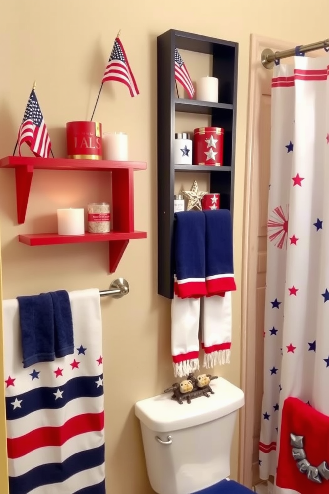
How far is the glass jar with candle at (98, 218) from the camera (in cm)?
130.1
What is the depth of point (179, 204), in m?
1.471
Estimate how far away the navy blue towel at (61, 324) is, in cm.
127.9
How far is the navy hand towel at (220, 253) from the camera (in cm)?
152.6
